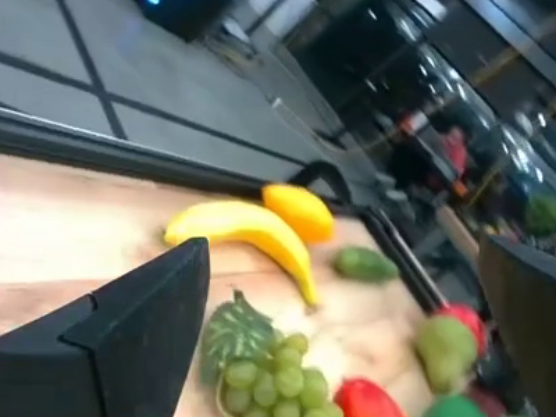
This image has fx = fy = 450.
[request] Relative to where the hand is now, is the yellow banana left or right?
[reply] left
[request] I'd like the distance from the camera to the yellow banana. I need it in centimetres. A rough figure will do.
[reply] 39
